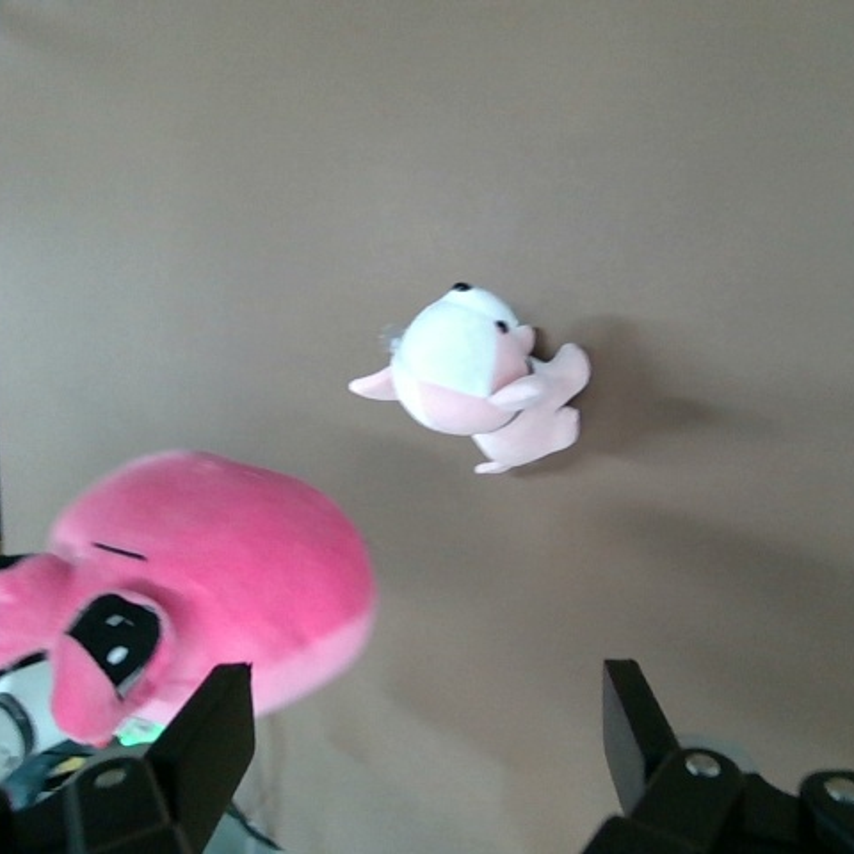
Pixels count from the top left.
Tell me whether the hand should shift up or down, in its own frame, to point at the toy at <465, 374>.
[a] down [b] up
[b] up
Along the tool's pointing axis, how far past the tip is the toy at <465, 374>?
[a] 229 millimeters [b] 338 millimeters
[b] 338 millimeters
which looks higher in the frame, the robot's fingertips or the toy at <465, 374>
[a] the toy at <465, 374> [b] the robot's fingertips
[a] the toy at <465, 374>
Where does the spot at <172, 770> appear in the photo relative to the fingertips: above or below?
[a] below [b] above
[a] below
